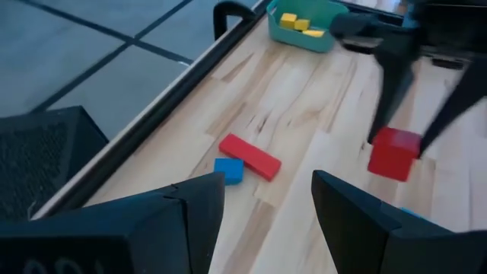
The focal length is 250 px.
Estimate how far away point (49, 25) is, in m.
2.174
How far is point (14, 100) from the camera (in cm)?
162.7
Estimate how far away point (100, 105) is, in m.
1.596
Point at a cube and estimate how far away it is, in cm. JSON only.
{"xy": [288, 18], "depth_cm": 53.0}
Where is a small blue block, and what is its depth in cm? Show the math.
Location: (236, 167)
Opposite edges: (228, 158), (228, 184)
Size in pixels = 184 - 158 = 26 px
Real size ~ 3.5 cm
Distance = focal length * real size / size in pixels = 250 * 3.5 / 26 = 33.7 cm
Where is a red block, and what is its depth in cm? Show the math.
Location: (264, 164)
Opposite edges: (223, 139), (276, 172)
Size in pixels = sqrt((276 - 223)**2 + (172 - 139)**2) = 62 px
Real size ~ 9.1 cm
Distance = focal length * real size / size in pixels = 250 * 9.1 / 62 = 36.7 cm
